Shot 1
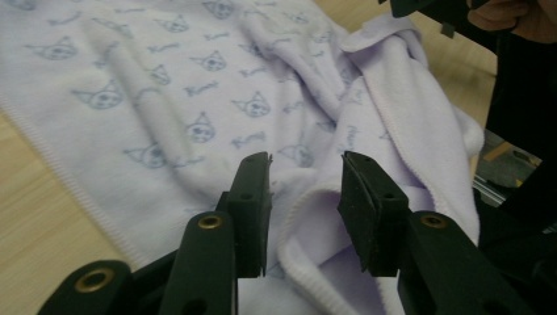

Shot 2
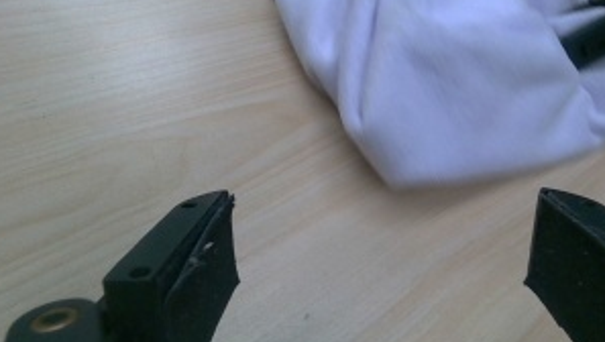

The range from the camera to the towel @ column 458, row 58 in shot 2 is 20.0 cm.
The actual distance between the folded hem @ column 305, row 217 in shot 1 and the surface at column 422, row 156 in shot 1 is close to 9.2 cm.
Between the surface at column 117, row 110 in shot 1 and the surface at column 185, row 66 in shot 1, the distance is 7.0 cm.
